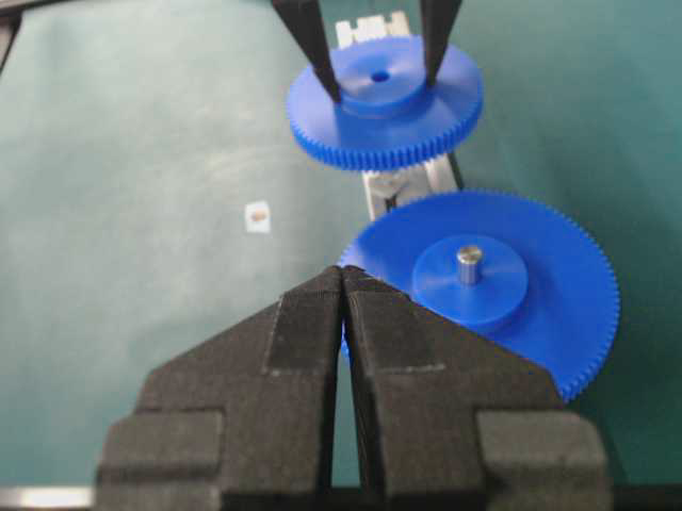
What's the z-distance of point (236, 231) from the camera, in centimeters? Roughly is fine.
50 centimeters.
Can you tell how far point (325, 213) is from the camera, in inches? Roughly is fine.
20 inches.
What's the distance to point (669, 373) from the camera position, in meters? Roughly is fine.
0.39 meters.
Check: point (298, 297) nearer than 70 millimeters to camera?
No.
